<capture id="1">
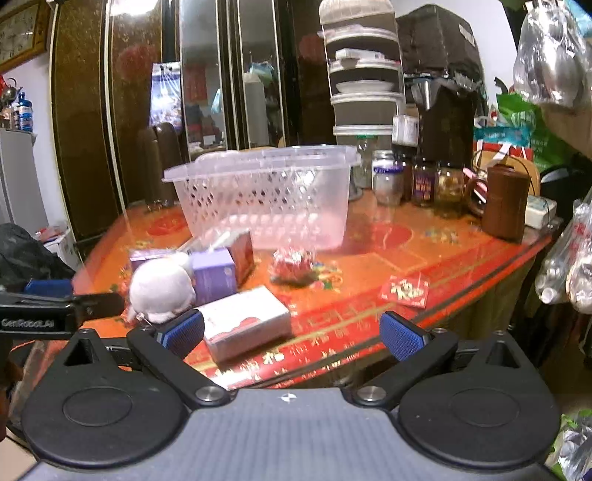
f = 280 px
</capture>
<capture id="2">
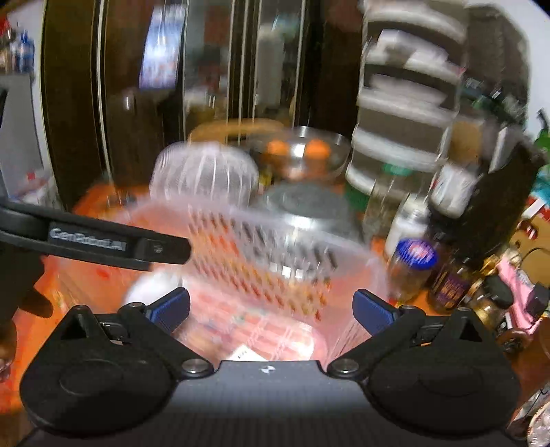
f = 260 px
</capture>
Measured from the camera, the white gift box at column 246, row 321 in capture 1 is 20.7 cm away.
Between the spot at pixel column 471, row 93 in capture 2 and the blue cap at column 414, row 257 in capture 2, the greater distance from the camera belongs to the spot at pixel column 471, row 93 in capture 2.
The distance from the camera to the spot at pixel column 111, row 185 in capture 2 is 63.5 cm.
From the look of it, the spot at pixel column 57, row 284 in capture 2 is 31.6 cm from the camera.
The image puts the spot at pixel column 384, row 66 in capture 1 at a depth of 62.2 cm.
